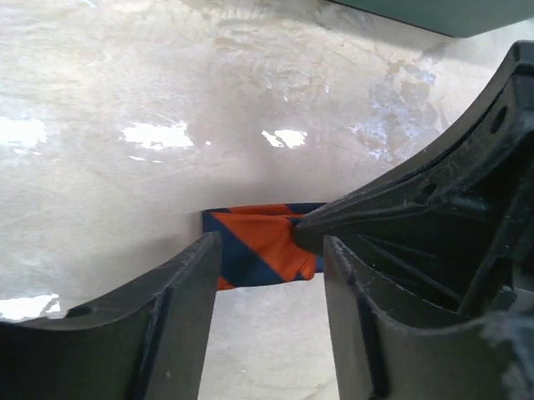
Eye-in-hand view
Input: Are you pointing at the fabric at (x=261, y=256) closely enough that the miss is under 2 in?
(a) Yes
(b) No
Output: a
